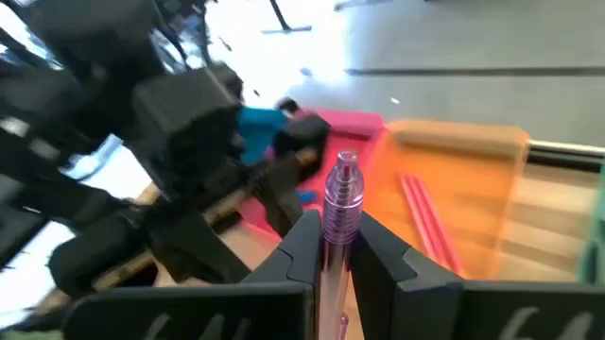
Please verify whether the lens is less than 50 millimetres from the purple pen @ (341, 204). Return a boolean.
false

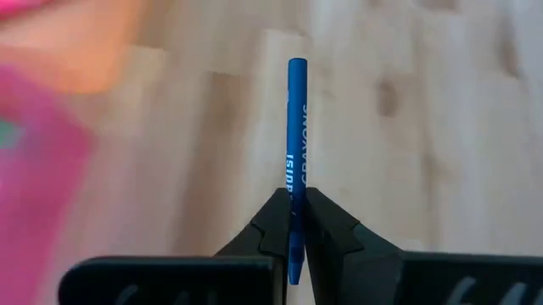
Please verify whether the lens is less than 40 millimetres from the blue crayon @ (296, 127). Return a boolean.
false

